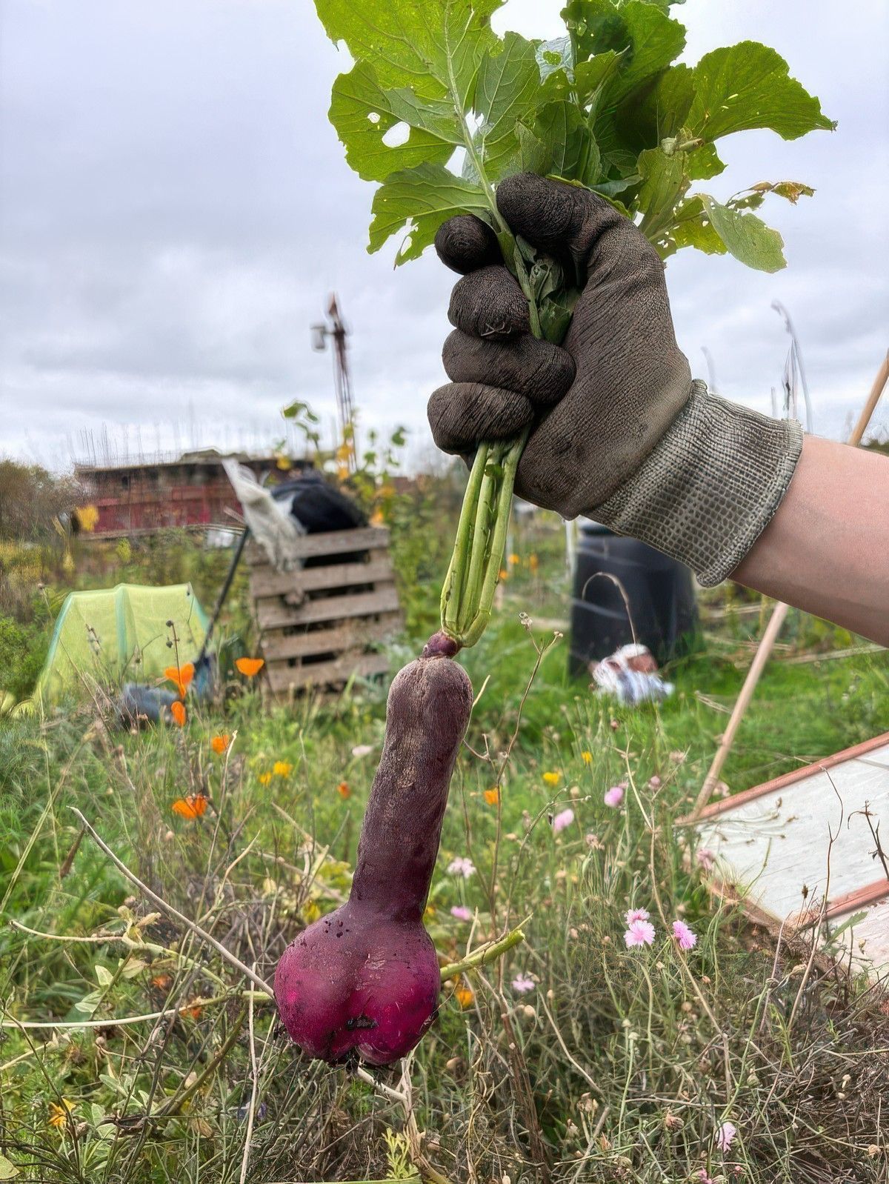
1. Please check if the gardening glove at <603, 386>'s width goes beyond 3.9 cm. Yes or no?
Yes
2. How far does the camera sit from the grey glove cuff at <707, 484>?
42.8 cm
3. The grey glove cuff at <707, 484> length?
7.7 cm
